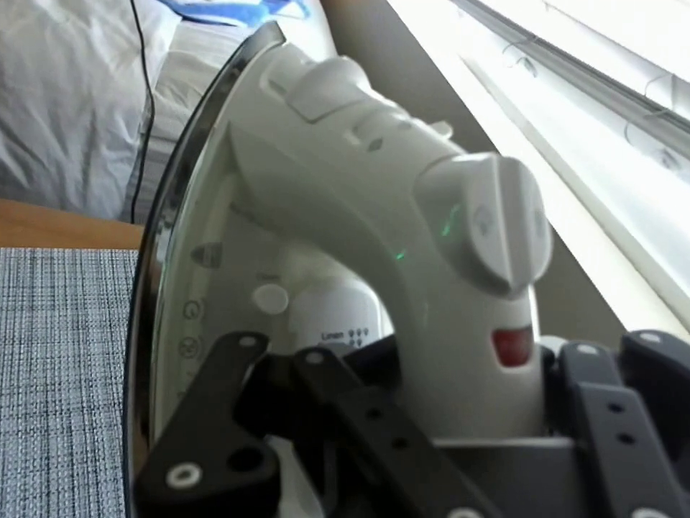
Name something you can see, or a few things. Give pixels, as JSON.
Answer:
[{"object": "iron", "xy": [335, 166]}]

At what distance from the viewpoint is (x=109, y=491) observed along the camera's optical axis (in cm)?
27.7

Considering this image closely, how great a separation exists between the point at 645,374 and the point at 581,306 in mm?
331

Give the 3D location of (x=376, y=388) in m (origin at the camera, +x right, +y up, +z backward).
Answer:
(0.006, -0.026, -0.105)

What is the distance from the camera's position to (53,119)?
63.8 cm

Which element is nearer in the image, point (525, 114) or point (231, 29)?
point (525, 114)

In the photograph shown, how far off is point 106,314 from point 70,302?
0.026 m

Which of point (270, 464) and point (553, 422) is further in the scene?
point (553, 422)

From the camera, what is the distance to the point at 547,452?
0.314ft

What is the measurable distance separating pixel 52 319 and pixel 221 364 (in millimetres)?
287

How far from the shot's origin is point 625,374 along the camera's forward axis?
12.8 cm

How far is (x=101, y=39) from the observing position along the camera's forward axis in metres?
0.674

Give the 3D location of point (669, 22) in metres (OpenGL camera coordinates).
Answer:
(0.272, 0.199, -0.448)

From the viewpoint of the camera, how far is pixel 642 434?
91 mm

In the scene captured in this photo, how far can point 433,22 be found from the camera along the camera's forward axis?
3.232 feet

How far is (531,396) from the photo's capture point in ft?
0.407

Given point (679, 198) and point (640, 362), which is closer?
point (640, 362)
